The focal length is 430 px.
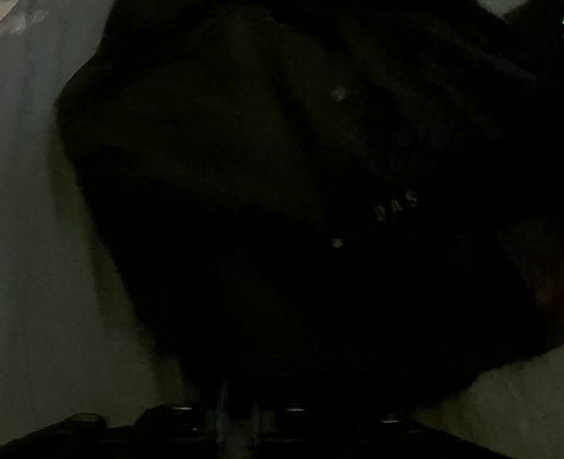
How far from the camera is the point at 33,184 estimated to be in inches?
10.41

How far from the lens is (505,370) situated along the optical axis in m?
0.212

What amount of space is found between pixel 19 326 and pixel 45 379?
3.8 cm

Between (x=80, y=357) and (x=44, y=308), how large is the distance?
0.131ft

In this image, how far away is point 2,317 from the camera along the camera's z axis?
0.702 ft

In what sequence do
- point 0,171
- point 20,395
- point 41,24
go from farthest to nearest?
point 41,24 > point 0,171 > point 20,395

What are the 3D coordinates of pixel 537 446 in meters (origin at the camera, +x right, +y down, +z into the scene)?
(0.150, 0.116, 0.190)

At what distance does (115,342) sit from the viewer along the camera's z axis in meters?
0.213

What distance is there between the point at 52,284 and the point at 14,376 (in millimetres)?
60

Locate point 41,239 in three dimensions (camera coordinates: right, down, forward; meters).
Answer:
(-0.152, 0.003, 0.242)

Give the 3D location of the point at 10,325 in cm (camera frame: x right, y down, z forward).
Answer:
(-16.0, 5.3, 21.2)

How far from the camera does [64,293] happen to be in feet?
0.740

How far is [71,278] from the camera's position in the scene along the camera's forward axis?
230 millimetres

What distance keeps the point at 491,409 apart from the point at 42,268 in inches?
10.85

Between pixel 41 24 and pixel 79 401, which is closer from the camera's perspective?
pixel 79 401

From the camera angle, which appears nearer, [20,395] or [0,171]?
[20,395]

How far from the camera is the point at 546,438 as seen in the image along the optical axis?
19.2 centimetres

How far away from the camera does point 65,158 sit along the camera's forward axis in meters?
0.275

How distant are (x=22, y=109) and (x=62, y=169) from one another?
3.69 inches

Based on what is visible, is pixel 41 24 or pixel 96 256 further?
pixel 41 24

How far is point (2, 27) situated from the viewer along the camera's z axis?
0.376 meters

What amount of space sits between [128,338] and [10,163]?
0.570 feet

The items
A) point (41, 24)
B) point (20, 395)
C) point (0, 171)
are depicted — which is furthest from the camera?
point (41, 24)
